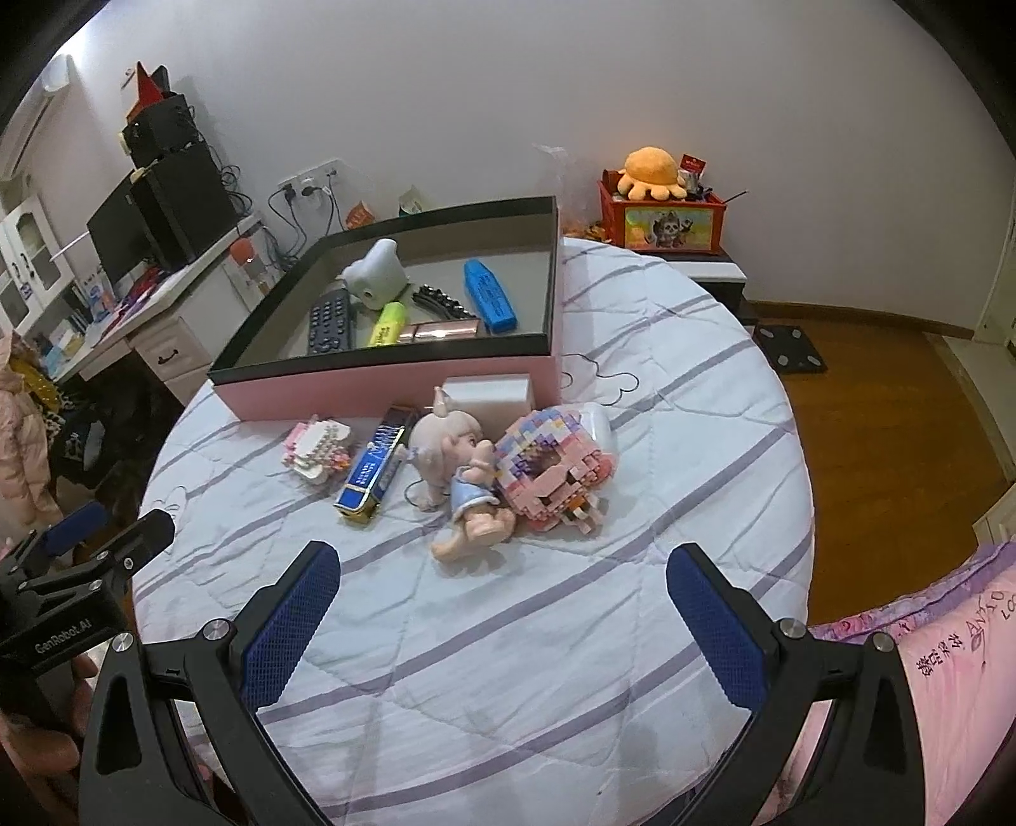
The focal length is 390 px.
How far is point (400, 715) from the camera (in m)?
0.14
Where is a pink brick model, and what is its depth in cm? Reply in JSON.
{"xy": [552, 466], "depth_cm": 18.1}
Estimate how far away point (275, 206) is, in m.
1.02
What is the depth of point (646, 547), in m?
0.18
